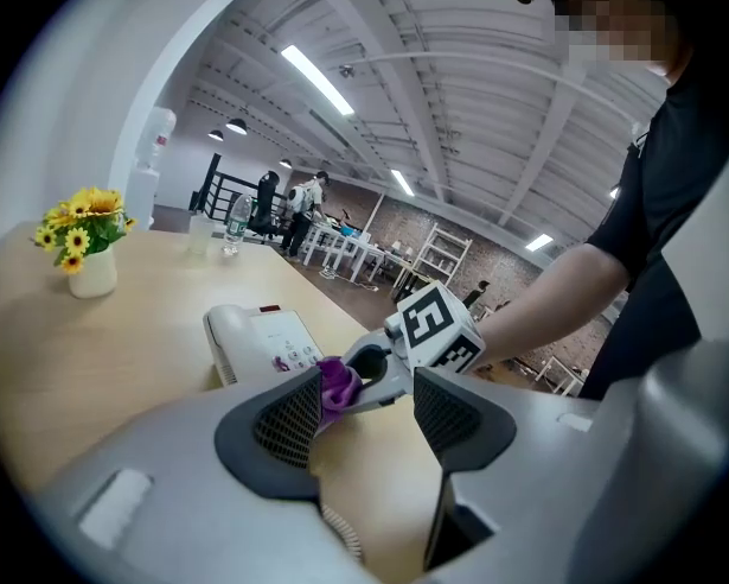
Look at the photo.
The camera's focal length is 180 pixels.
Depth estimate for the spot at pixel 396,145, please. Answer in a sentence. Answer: From the viewpoint of this photo, the spot at pixel 396,145 is 299.3 cm away.
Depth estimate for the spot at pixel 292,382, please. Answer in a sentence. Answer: From the viewpoint of this photo, the spot at pixel 292,382 is 6.9 cm away.
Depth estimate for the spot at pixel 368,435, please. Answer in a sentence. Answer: From the viewpoint of this photo, the spot at pixel 368,435 is 23.4 cm away.
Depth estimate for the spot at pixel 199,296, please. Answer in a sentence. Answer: From the viewpoint of this photo, the spot at pixel 199,296 is 30.4 cm away.
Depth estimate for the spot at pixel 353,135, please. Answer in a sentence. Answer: From the viewpoint of this photo, the spot at pixel 353,135 is 299.7 cm away.
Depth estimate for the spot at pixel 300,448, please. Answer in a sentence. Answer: From the viewpoint of this photo, the spot at pixel 300,448 is 6.6 cm away.
